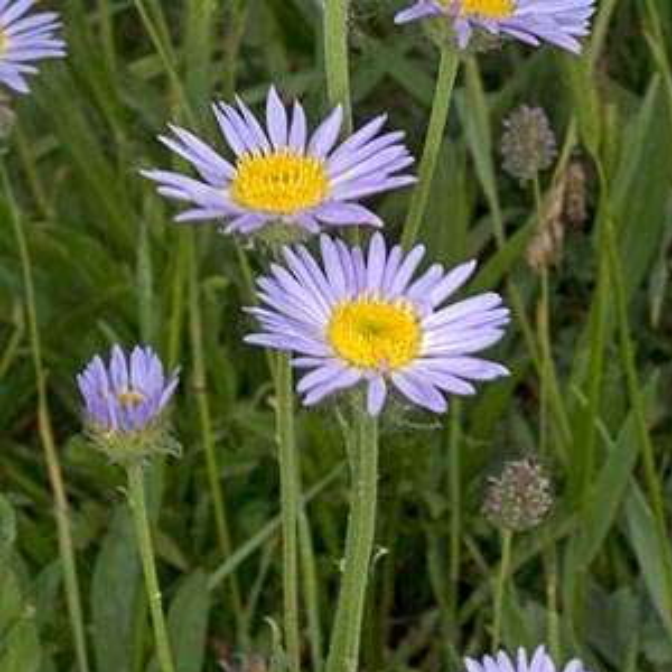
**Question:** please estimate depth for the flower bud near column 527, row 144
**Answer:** 0.638 m.

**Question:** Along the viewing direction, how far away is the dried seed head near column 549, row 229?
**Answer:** 0.639 m.

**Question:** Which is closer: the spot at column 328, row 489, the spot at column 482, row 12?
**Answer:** The spot at column 482, row 12.

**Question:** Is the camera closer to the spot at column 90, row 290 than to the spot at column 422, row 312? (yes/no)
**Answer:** No.

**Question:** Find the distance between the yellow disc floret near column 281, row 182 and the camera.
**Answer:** 0.477 m.

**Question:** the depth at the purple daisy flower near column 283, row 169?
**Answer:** 0.479 m.

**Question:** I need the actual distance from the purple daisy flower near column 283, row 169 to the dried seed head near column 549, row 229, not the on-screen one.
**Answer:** 0.167 m.

